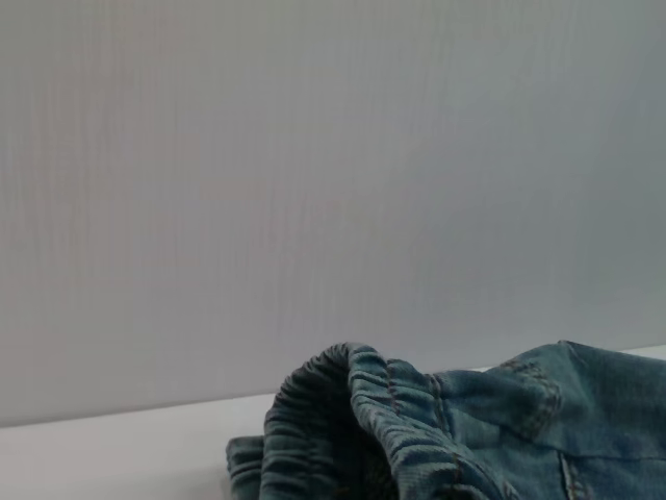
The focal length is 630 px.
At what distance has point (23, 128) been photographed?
273 mm

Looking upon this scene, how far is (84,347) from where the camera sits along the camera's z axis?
312 millimetres

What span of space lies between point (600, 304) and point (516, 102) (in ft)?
0.499

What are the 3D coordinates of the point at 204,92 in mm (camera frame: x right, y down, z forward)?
(-56, -73, 290)

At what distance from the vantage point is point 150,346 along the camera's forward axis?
0.323m

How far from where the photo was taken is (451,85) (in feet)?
1.071

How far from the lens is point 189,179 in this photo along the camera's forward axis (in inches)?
11.86

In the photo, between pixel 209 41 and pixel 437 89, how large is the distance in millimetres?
117

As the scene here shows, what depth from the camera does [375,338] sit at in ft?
1.196

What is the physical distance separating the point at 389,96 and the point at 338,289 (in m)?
0.105

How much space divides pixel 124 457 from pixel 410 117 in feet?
0.704

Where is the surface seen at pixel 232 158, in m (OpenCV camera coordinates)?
(-0.045, -0.045, 0.304)

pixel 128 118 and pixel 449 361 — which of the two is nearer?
pixel 128 118

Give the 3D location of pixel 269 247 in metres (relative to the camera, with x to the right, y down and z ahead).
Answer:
(-0.030, -0.003, 0.325)

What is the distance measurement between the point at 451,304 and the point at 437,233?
47 mm

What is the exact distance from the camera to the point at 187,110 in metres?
0.290

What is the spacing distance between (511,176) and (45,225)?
24.2 cm

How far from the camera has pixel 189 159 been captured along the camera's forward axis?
11.74 inches

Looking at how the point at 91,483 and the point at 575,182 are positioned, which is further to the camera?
the point at 575,182

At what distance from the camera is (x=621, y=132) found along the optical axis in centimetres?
37.1
